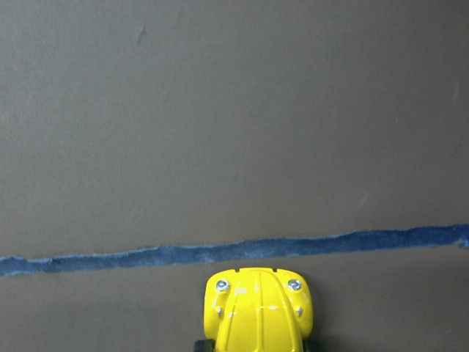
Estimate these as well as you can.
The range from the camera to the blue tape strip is 0.166 metres.
